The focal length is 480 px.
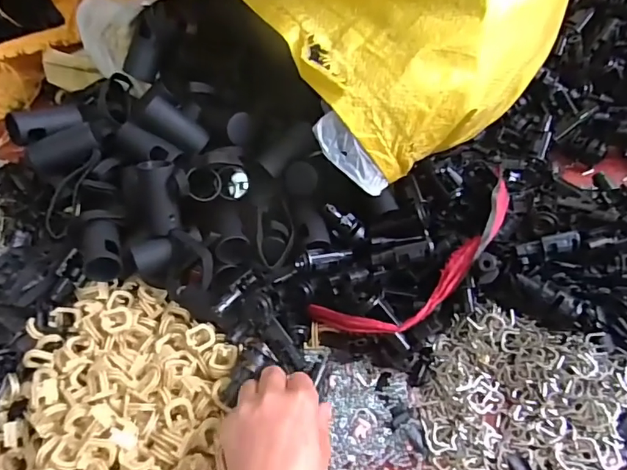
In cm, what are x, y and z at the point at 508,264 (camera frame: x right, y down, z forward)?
(17.6, 2.7, 42.8)

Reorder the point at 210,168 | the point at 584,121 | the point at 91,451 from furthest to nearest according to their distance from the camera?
the point at 584,121, the point at 210,168, the point at 91,451

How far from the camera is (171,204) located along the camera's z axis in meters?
0.427

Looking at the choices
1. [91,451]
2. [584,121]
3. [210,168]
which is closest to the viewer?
[91,451]

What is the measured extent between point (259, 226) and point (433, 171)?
17.3 centimetres

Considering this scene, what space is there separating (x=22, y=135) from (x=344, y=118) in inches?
11.67

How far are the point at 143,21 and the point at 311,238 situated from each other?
0.251 meters

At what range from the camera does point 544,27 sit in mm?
412

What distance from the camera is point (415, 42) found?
375 mm

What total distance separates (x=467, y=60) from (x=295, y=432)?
299 mm

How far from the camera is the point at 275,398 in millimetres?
322

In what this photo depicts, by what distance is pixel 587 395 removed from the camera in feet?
1.242

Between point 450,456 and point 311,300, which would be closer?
point 450,456

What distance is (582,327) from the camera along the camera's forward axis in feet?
1.312

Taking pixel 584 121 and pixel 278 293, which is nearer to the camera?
pixel 278 293

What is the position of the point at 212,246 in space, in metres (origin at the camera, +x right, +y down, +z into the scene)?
(-0.087, 0.010, 0.418)

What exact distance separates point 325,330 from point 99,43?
0.377 metres

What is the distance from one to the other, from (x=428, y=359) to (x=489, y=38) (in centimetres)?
26.1

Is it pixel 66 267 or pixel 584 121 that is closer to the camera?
pixel 66 267

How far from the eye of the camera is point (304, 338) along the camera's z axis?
16.60 inches

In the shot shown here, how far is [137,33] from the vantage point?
467mm

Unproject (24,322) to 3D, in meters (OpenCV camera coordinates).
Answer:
(-0.253, 0.077, 0.423)

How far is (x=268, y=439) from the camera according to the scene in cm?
30.8
